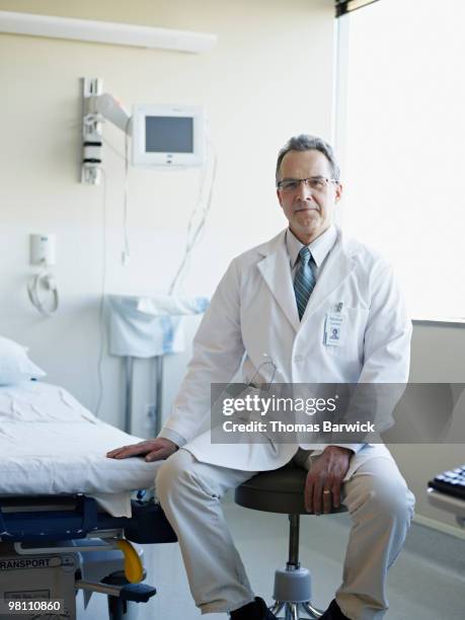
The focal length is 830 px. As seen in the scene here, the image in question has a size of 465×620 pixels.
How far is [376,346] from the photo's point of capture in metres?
2.15

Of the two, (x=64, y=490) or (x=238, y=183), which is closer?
(x=64, y=490)

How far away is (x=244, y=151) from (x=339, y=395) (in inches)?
74.9

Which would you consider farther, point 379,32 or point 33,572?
point 379,32

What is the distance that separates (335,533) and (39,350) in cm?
146

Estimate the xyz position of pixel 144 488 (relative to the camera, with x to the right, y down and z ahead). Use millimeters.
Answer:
(-216, 439, 2031)

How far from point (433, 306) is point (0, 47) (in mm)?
2090

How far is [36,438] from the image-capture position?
2260mm

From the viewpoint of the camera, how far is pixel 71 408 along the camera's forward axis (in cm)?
273

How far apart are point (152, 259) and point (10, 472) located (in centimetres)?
189

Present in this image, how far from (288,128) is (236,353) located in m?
1.80

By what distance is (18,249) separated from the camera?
3.52m

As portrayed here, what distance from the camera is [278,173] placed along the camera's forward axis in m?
2.31

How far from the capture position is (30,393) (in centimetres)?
283

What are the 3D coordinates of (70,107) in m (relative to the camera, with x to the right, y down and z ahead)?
(-0.70, -0.87, 3.55)

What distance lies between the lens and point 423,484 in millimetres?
3250

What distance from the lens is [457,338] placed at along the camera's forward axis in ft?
10.0

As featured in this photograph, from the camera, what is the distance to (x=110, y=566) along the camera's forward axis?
87.6 inches

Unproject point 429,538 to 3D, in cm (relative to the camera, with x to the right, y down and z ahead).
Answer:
(73, 85, 308)

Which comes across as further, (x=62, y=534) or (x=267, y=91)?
(x=267, y=91)

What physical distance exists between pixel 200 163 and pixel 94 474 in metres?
1.78
